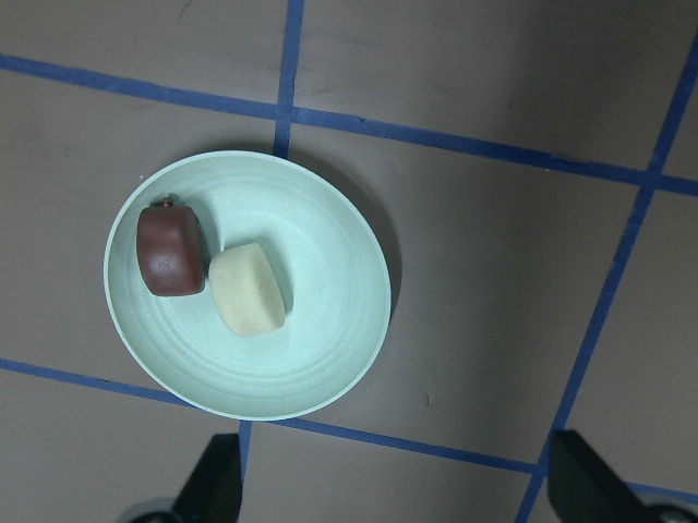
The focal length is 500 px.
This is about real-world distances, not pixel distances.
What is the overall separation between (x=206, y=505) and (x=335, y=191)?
0.226 m

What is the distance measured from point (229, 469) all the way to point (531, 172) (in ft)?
0.886

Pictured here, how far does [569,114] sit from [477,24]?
0.264 feet

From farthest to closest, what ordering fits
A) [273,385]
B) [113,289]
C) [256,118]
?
[273,385]
[113,289]
[256,118]

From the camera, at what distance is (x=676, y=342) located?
35.9cm

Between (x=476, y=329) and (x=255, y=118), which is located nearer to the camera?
(x=255, y=118)

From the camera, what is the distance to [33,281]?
1.259 feet

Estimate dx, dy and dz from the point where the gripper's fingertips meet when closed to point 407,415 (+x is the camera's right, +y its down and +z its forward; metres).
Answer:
(0.030, 0.064, 0.236)

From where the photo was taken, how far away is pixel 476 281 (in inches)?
14.01

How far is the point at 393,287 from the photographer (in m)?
0.362

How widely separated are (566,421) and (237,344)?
0.848 feet

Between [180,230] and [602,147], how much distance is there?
10.78 inches

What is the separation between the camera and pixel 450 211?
341mm

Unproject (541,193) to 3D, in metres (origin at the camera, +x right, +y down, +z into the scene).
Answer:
(0.124, -0.044, 0.332)

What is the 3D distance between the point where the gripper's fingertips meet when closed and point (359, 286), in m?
0.199

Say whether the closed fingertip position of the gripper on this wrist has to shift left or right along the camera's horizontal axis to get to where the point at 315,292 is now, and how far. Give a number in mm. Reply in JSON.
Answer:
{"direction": "left", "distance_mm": 39}

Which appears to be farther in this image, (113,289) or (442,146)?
(113,289)

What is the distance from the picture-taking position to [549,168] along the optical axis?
0.327 metres

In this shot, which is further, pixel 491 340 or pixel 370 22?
pixel 491 340

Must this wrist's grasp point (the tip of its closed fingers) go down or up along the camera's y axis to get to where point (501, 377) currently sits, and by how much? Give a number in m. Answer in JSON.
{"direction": "down", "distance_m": 0.030}

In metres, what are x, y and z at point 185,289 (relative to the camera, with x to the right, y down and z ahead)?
(-0.111, 0.019, 0.334)

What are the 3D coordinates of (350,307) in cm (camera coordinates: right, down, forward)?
(-0.2, 3.4, 36.3)

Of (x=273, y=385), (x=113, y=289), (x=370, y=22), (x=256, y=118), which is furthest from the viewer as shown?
(x=273, y=385)

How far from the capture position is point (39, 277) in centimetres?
38.2

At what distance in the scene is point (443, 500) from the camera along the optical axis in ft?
1.380

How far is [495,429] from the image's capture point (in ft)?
1.293

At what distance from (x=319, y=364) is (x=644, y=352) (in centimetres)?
23.6
